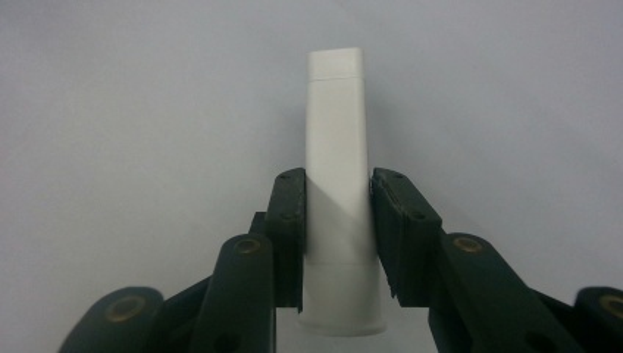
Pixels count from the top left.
depth to the surface at (341,265): 8cm
depth to the surface at (329,131): 9cm
depth to the surface at (50,234): 14cm
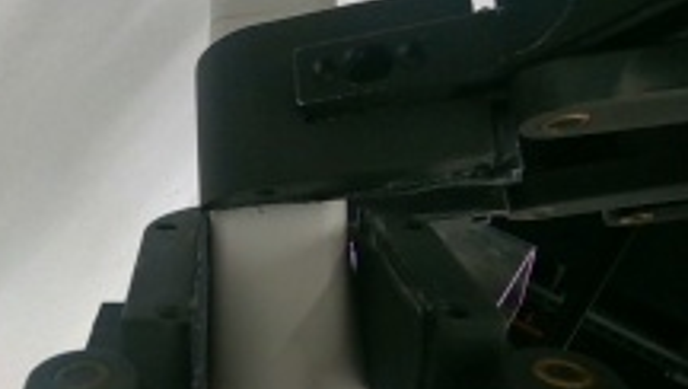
depth to the surface at (437,377): 7cm
depth to the surface at (495,138): 9cm
depth to the surface at (43,65): 16cm
